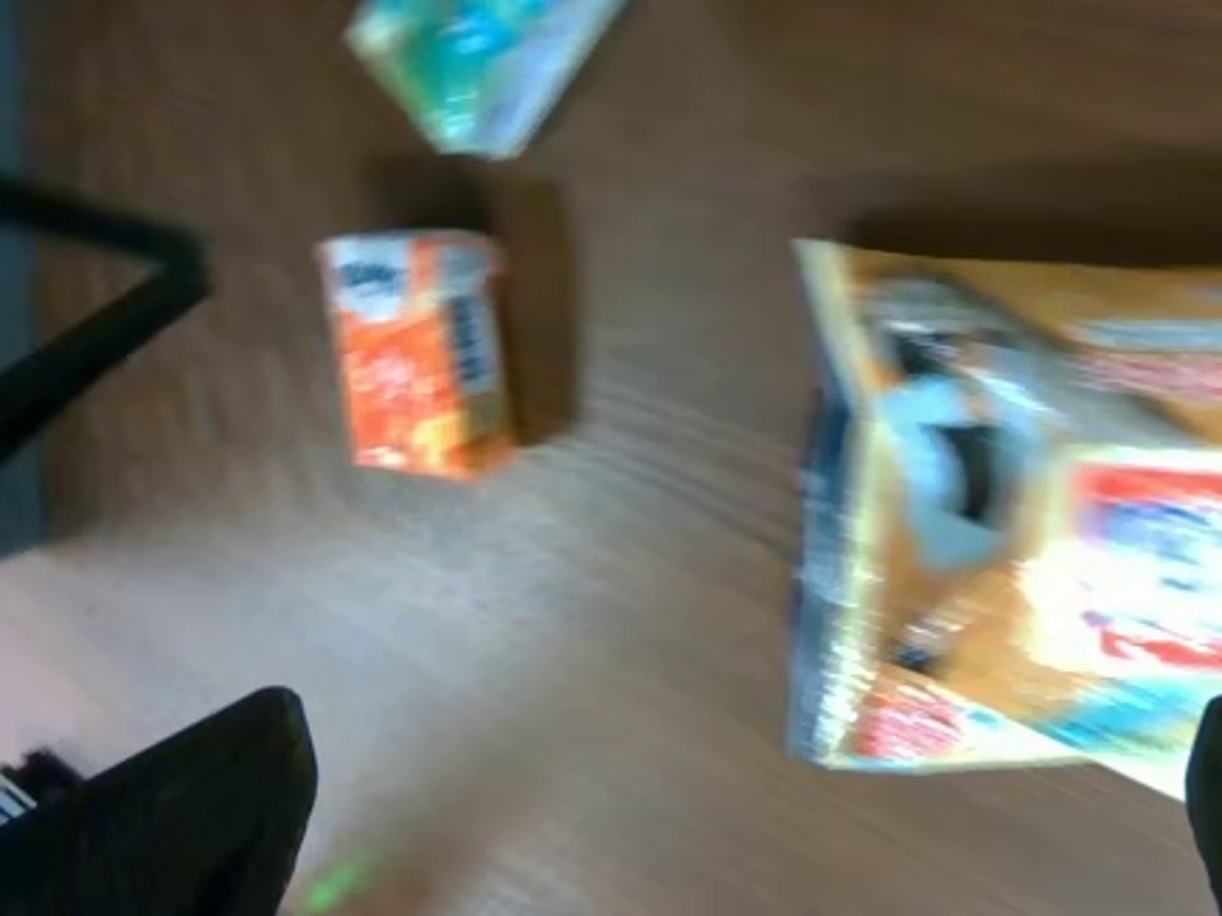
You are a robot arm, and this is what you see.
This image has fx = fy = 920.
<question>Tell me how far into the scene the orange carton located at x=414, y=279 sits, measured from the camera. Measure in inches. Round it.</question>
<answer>10</answer>
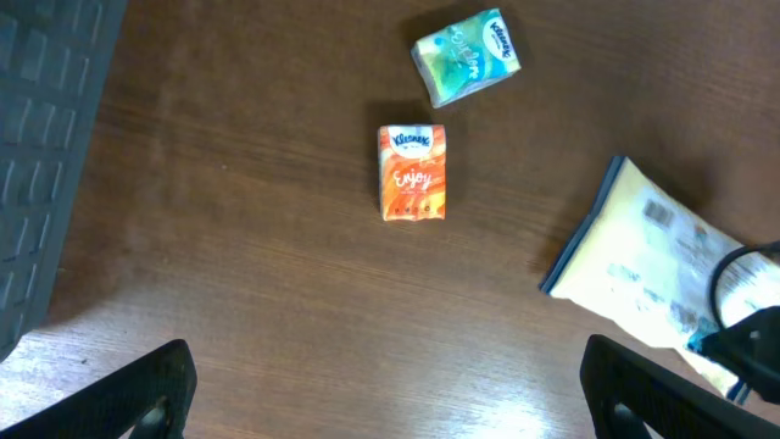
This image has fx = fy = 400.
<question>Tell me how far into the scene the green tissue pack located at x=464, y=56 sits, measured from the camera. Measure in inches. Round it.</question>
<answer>12</answer>
